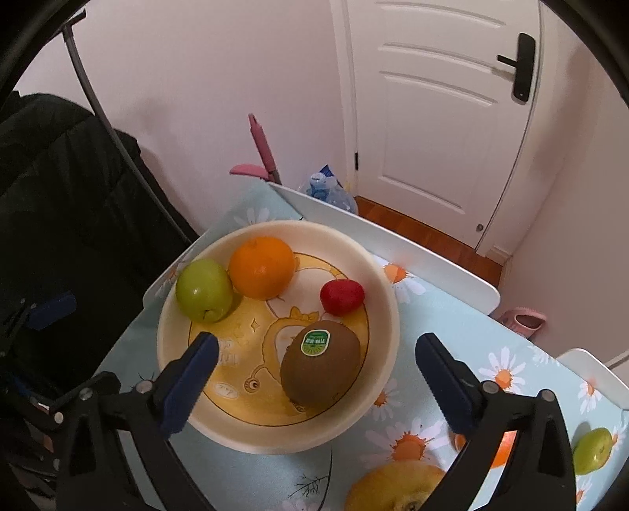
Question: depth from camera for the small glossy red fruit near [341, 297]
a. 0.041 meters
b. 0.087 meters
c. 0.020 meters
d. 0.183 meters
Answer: d.

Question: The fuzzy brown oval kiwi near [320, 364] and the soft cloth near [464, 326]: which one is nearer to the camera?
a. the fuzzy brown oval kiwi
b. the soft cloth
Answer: a.

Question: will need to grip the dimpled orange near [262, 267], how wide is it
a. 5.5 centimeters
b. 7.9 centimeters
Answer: a.

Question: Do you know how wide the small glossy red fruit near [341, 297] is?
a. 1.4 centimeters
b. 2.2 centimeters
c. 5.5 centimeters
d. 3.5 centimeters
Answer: d.

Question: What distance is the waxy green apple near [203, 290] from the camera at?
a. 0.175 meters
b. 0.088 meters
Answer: a.

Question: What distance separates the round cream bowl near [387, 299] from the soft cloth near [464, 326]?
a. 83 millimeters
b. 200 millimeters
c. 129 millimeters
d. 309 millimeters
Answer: a.

